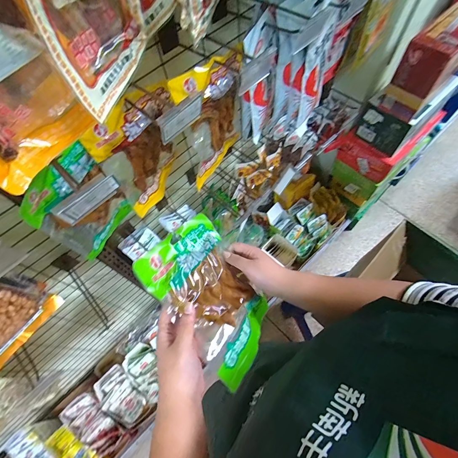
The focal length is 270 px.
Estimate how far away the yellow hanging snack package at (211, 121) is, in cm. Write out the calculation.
Opposite edges: (172, 78), (202, 187)
Physical size ~ 20.8 cm
Size in pixels = sqrt((202 - 172)**2 + (187 - 78)**2) = 113 px
Distance = focal length * physical size / size in pixels = 270 * 20.8 / 113 = 49.7 cm
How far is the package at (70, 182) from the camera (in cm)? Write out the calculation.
Opposite edges: (37, 174), (114, 231)
Physical size ~ 15.8 cm
Size in pixels = sqrt((114 - 37)**2 + (231 - 174)**2) = 96 px
Distance = focal length * physical size / size in pixels = 270 * 15.8 / 96 = 44.4 cm
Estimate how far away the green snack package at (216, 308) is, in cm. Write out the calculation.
Opposite edges: (157, 243), (252, 364)
Physical size ~ 23.3 cm
Size in pixels = sqrt((252 - 157)**2 + (364 - 243)**2) = 154 px
Distance = focal length * physical size / size in pixels = 270 * 23.3 / 154 = 40.9 cm
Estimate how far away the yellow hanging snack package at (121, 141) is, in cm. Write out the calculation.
Opposite edges: (94, 125), (156, 204)
Physical size ~ 17.8 cm
Size in pixels = sqrt((156 - 94)**2 + (204 - 125)**2) = 100 px
Distance = focal length * physical size / size in pixels = 270 * 17.8 / 100 = 48.1 cm
